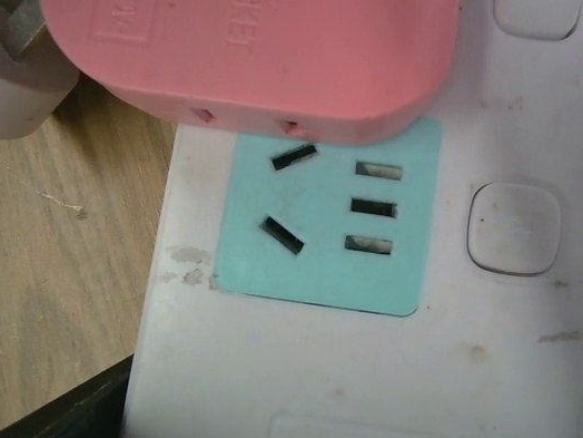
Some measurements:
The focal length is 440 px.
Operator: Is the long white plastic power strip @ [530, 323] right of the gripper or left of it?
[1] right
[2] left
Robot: [1]
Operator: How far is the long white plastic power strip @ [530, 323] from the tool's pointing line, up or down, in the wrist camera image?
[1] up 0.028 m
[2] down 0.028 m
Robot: [1]
